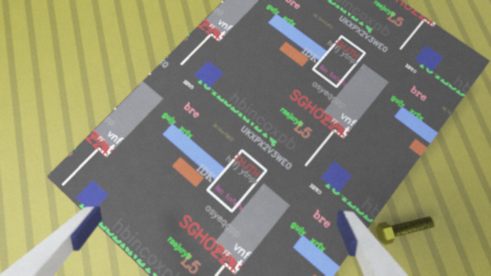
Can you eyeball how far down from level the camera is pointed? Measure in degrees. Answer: 76
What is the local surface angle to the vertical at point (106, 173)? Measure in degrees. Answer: 90
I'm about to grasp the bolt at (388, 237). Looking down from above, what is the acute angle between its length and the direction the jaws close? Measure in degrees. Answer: 14
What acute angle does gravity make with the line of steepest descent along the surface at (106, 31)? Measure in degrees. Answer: 90
